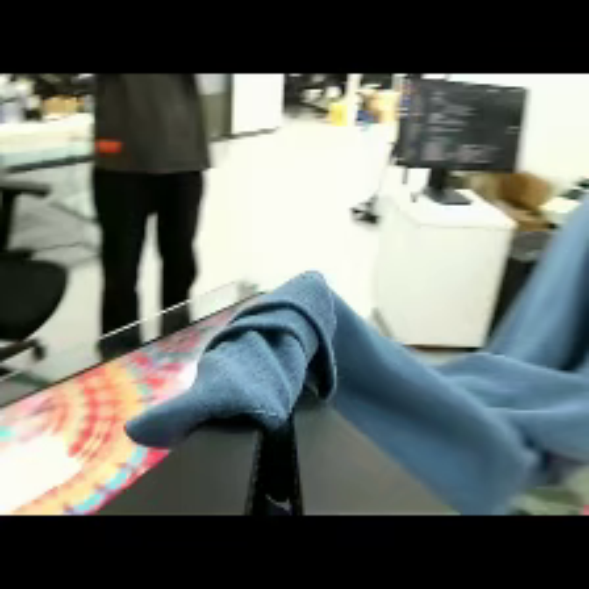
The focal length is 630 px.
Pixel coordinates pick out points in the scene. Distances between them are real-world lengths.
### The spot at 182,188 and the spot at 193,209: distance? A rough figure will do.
~0.1 metres

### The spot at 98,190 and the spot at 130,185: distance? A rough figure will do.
~0.1 metres

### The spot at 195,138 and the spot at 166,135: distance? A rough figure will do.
~0.1 metres

